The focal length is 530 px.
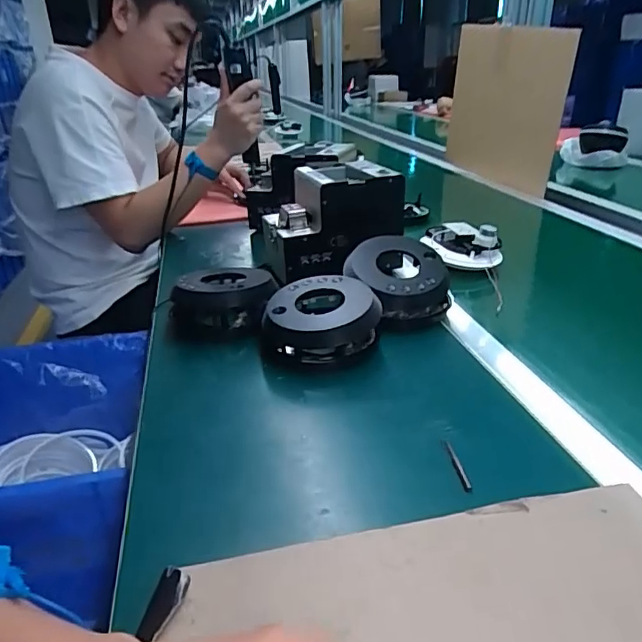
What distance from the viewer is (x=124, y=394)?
1.03m

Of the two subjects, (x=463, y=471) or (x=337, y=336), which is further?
(x=337, y=336)

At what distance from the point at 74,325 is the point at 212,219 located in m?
0.37

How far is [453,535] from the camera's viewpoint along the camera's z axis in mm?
359

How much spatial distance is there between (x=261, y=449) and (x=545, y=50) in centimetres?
115.9

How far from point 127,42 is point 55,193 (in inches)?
12.91

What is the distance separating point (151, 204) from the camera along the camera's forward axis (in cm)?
96.2

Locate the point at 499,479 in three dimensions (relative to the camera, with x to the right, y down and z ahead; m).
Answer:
(0.135, 0.120, 0.399)

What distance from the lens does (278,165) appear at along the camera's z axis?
2.954 ft

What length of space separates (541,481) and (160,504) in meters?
0.28

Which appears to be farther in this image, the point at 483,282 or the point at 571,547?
the point at 483,282

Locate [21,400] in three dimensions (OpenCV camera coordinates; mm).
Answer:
(-575, 153, 1011)

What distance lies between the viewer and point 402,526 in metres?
0.36

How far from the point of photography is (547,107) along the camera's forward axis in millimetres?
1356

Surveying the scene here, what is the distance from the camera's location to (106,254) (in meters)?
1.10

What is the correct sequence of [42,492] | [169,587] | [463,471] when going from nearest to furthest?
[169,587], [463,471], [42,492]

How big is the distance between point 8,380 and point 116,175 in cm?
43.9

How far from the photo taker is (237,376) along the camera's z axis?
1.822ft

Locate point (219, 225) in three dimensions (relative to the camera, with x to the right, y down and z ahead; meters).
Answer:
(-0.203, -0.191, 1.056)

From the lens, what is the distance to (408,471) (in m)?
0.41

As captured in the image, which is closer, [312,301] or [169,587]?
[169,587]

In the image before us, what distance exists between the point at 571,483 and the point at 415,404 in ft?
0.48

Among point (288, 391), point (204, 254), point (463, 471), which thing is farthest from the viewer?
point (204, 254)
